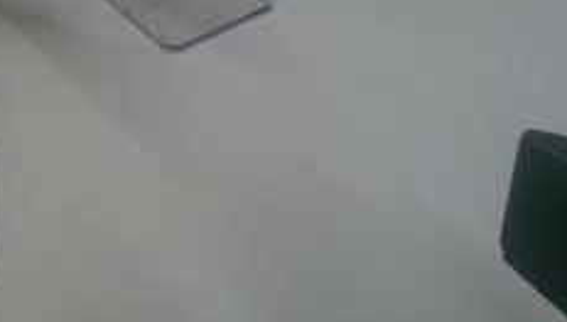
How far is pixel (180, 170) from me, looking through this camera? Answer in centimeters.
17.7
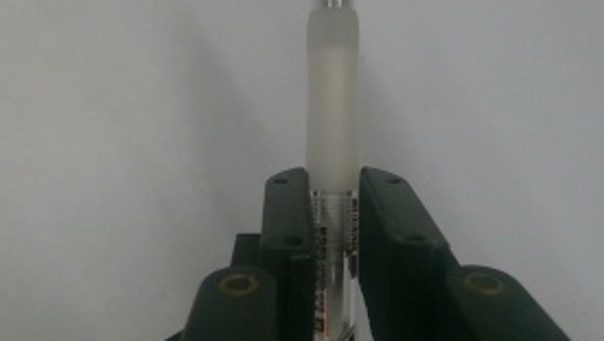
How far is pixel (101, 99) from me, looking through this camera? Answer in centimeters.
13.6
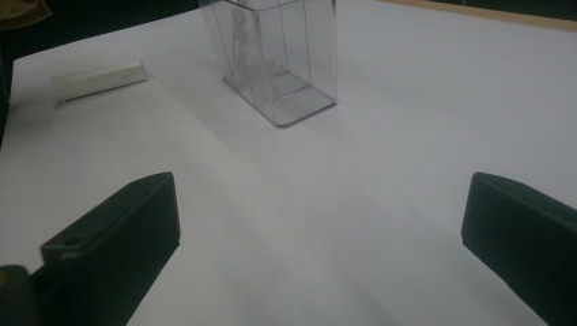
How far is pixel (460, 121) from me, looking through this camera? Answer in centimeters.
21.3
